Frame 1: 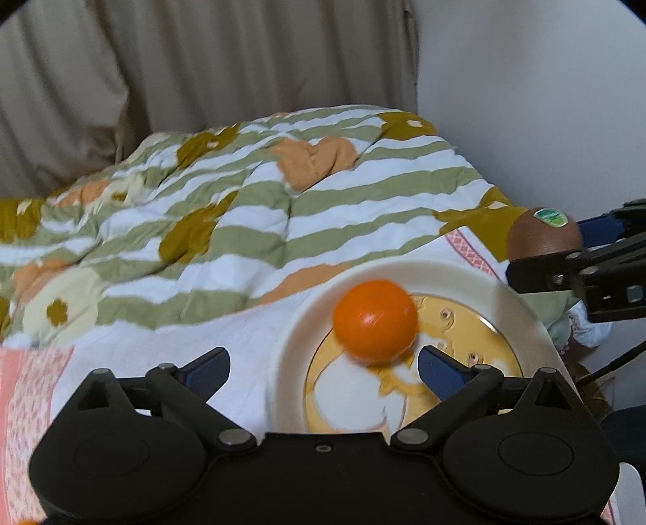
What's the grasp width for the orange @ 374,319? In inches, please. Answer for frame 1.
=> 2 in
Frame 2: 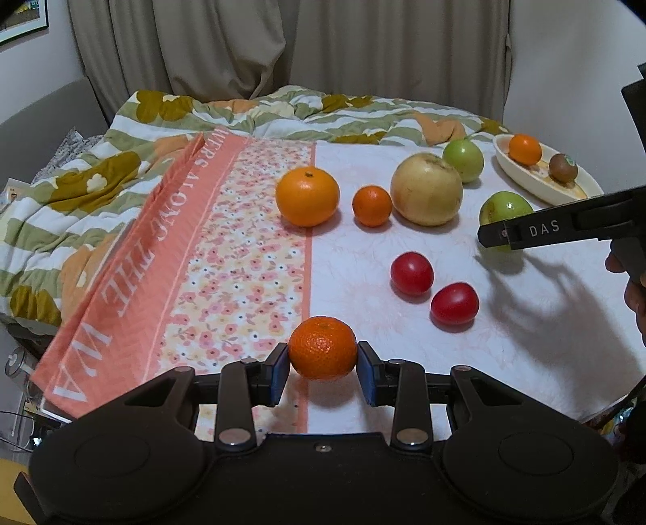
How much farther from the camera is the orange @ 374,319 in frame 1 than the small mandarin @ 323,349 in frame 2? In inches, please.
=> 2 in
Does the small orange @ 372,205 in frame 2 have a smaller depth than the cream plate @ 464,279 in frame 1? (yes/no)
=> no
